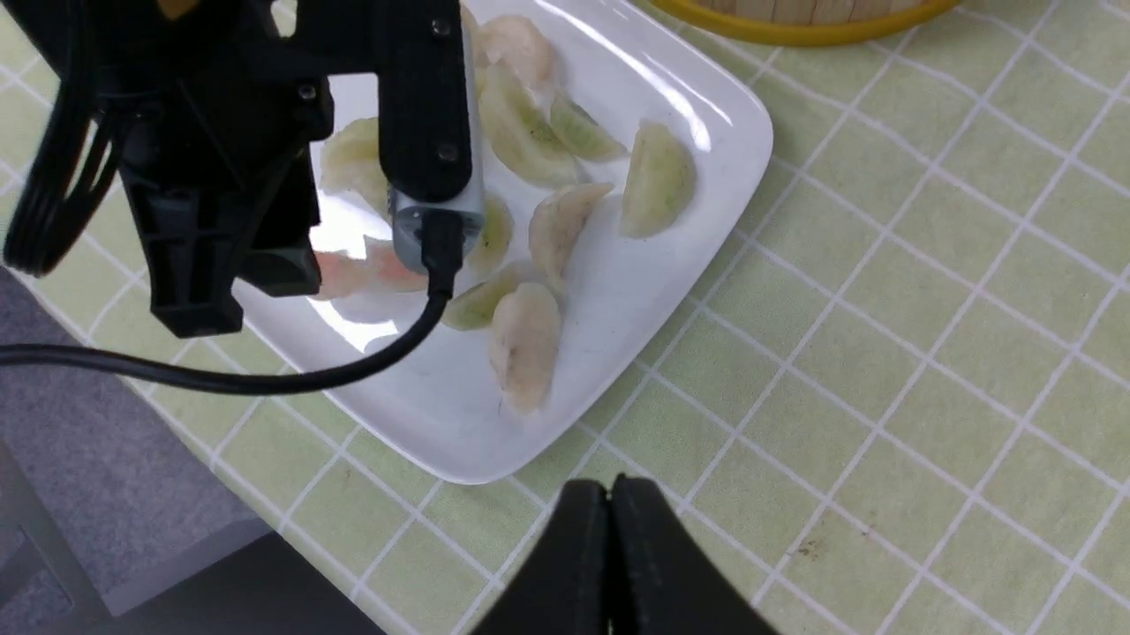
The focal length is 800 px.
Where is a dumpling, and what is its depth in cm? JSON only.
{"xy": [660, 170], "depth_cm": 37.5}
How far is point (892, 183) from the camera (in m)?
0.382
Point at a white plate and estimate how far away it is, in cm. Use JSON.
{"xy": [429, 407], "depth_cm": 37.6}
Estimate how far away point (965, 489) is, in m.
0.349
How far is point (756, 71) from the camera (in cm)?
40.2
